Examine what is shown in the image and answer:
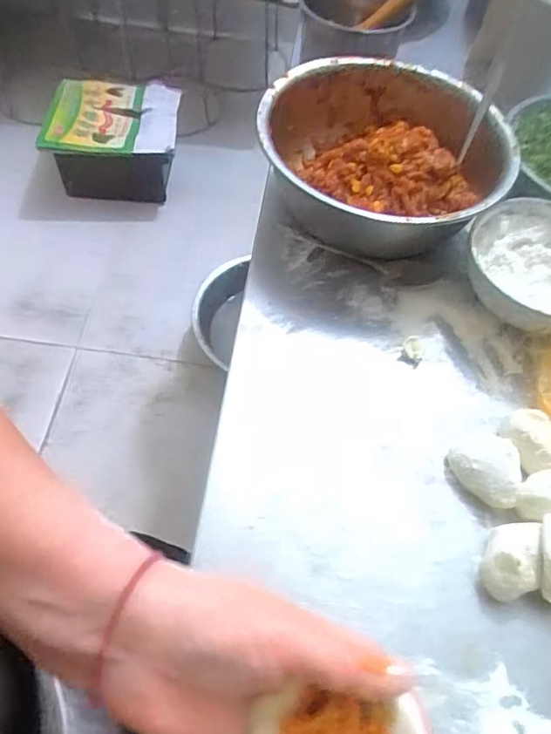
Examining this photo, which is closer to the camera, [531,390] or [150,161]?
[531,390]

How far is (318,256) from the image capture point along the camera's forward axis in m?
0.577

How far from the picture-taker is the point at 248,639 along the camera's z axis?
0.229 metres

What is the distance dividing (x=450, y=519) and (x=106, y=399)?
104.8 cm

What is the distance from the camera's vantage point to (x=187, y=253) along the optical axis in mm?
1533

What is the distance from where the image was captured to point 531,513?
1.409ft

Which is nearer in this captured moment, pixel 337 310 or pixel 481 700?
pixel 481 700

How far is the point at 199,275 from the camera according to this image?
58.02 inches

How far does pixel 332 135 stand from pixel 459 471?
0.404 m

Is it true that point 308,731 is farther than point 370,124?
No

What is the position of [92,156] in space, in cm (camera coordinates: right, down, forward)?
(-48.4, -55.7, 153.8)

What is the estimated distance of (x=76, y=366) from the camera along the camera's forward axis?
137.2 cm

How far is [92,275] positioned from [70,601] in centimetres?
135.2

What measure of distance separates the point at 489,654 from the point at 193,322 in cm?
106.7

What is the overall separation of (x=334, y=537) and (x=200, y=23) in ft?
6.099

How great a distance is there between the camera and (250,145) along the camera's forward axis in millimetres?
1704

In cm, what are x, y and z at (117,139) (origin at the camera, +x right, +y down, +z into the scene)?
(-42.5, -61.2, 156.0)

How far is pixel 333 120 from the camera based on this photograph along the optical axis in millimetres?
633

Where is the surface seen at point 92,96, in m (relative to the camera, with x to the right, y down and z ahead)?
(-0.505, -0.748, 1.605)

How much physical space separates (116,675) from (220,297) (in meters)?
1.195

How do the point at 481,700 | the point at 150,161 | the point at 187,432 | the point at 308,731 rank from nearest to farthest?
the point at 308,731
the point at 481,700
the point at 187,432
the point at 150,161

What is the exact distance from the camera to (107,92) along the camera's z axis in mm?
1578

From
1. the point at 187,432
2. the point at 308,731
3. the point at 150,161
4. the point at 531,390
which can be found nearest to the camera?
the point at 308,731
